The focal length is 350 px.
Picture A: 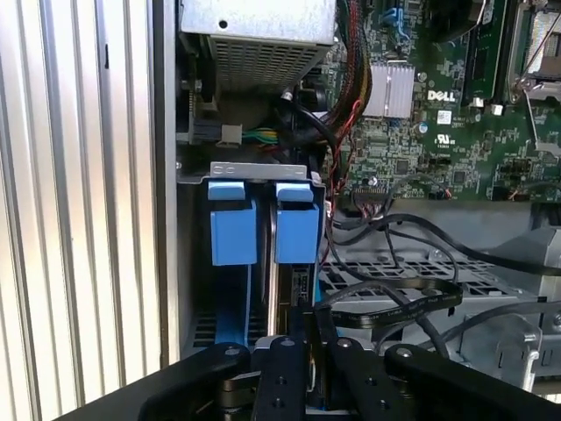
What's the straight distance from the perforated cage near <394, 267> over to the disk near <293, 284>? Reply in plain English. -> roughly 16.4 cm
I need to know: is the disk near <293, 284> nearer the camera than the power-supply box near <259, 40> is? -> no
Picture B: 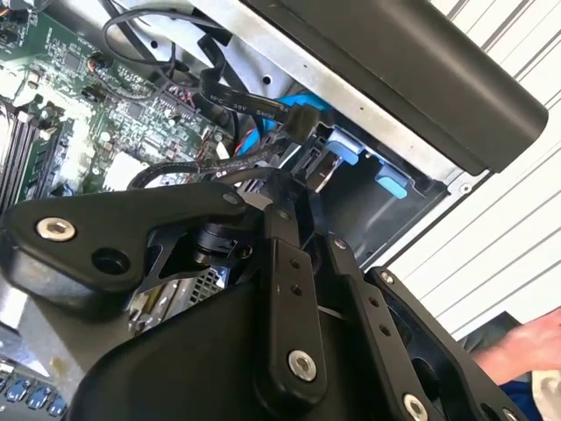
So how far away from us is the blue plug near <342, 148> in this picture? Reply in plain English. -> It's roughly 15.8 cm from the lens.
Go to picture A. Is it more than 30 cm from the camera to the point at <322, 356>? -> no
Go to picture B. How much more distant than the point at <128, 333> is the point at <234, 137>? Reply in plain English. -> Estimated 23.5 cm.
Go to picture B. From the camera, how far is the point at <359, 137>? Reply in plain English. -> 16.0 cm or so.
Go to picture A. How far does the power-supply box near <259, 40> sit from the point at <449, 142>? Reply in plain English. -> Around 23.8 cm, point to point.
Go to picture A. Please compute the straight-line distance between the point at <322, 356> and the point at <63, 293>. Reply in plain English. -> I'd say 28.1 cm.
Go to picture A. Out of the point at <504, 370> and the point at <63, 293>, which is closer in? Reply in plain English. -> That would be the point at <504, 370>.
